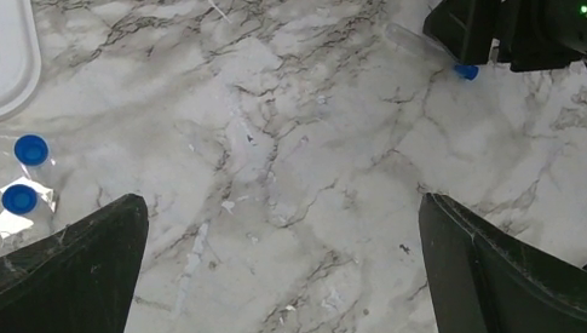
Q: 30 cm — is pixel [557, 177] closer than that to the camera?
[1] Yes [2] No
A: [2] No
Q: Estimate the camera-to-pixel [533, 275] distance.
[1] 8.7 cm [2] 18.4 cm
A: [1] 8.7 cm
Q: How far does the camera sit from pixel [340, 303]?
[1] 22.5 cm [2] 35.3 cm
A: [2] 35.3 cm
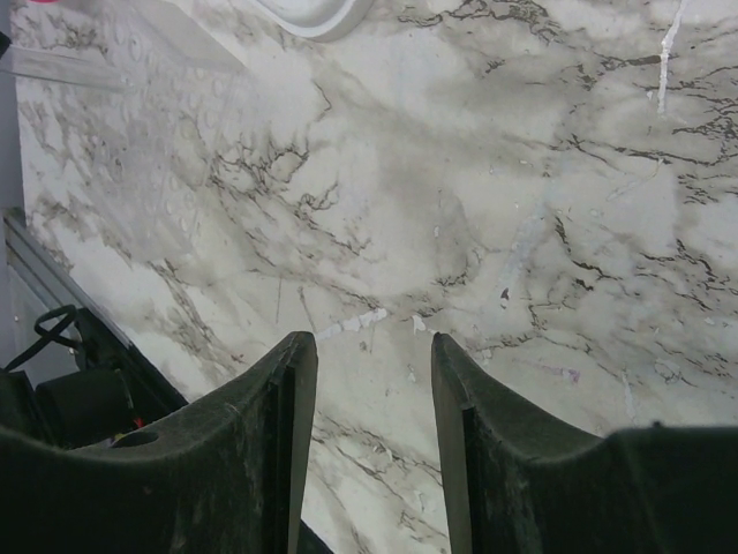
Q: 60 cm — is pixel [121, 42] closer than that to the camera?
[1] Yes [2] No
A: [1] Yes
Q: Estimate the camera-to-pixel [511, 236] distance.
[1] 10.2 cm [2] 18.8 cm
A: [2] 18.8 cm
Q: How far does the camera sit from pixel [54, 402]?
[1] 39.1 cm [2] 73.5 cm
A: [1] 39.1 cm
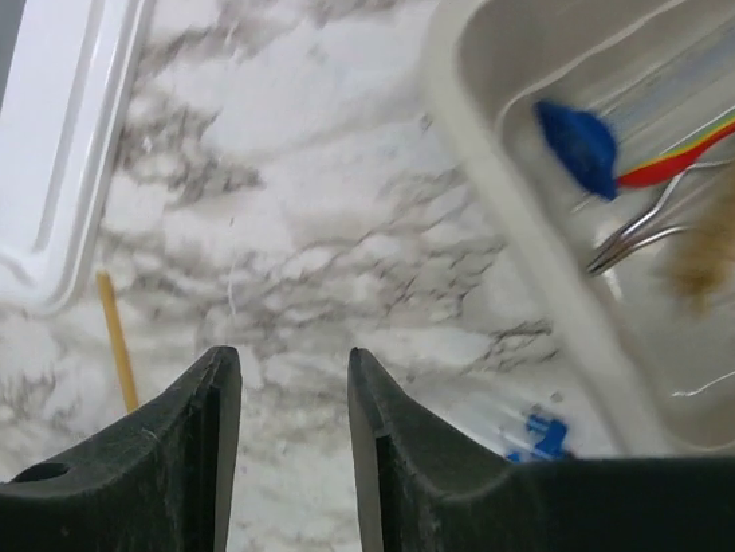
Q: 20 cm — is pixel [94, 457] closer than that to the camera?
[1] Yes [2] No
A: [1] Yes
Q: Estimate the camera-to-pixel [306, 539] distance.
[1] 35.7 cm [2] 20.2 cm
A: [1] 35.7 cm
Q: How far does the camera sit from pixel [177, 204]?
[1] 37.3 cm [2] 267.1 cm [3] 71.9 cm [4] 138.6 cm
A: [1] 37.3 cm
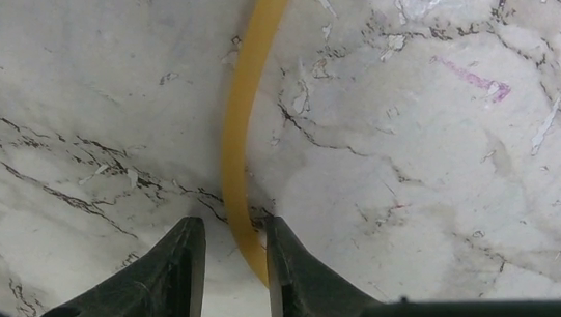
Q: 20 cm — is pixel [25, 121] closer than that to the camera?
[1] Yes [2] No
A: [1] Yes
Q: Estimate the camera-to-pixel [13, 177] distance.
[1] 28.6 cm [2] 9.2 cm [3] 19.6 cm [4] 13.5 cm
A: [4] 13.5 cm
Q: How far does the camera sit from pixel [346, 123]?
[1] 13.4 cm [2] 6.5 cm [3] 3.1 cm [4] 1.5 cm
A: [1] 13.4 cm
